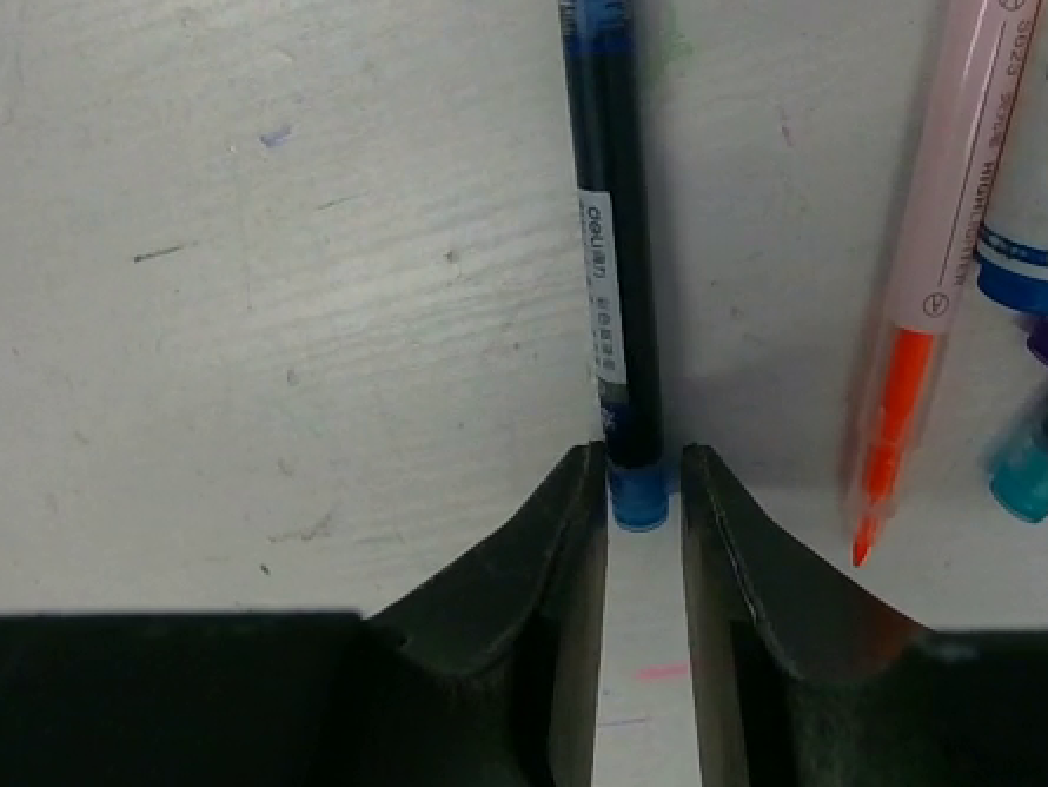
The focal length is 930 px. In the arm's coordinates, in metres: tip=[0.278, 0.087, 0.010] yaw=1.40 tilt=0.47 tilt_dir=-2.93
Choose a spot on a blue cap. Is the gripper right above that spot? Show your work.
Blue cap: at (639, 491)
Spot straight below the gripper: (641, 427)
Offset right in the picture ≈ 0.000 m
Offset up in the picture ≈ -0.007 m
Picture right, in the arm's axes = (cos(yaw), sin(yaw)) = (cos(1.40), sin(1.40)) = (0.170, 0.985)
Picture up, in the arm's axes = (-sin(yaw), cos(yaw)) = (-0.985, 0.170)
Move = offset right × picture right + offset up × picture up = 0.000 × (0.170, 0.985) + (-0.007) × (-0.985, 0.170) = (0.007, -0.001) m
Goal = tip + move = (0.278, 0.087) + (0.007, -0.001) = (0.285, 0.086) m
Distance to move = √(0.007² + (-0.001)²) = 0.007 m
Lined up (within 0.02 m)? 0.007 < 0.02, so yes
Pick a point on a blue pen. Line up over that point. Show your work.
Blue pen: at (1042, 465)
Spot straight below the gripper: (641, 427)
Offset right in the picture ≈ 0.060 m
Offset up in the picture ≈ 0.002 m
Picture right, in the arm's axes = (cos(yaw), sin(yaw)) = (cos(1.40), sin(1.40)) = (0.170, 0.985)
Picture up, in the arm's axes = (-sin(yaw), cos(yaw)) = (-0.985, 0.170)
Move = offset right × picture right + offset up × picture up = 0.060 × (0.170, 0.985) + 0.002 × (-0.985, 0.170) = (0.008, 0.059) m
Goal = tip + move = (0.278, 0.087) + (0.008, 0.059) = (0.286, 0.146) m
Distance to move = √(0.008² + 0.059²) = 0.060 m
Lined up before the move (within 0.02 m)? 0.060 ≥ 0.02, so no
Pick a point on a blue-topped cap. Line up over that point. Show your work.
Blue-topped cap: at (1032, 295)
Spot straight below the gripper: (641, 427)
Offset right in the picture ≈ 0.052 m
Offset up in the picture ≈ 0.032 m
Picture right, in the arm's axes = (cos(yaw), sin(yaw)) = (cos(1.40), sin(1.40)) = (0.170, 0.985)
Picture up, in the arm's axes = (-sin(yaw), cos(yaw)) = (-0.985, 0.170)
Move = offset right × picture right + offset up × picture up = 0.052 × (0.170, 0.985) + 0.032 × (-0.985, 0.170) = (-0.023, 0.057) m
Goal = tip + move = (0.278, 0.087) + (-0.023, 0.057) = (0.255, 0.144) m
Distance to move = √((-0.023)² + 0.057²) = 0.061 m
Lined up before the move (within 0.02 m)? 0.061 ≥ 0.02, so no
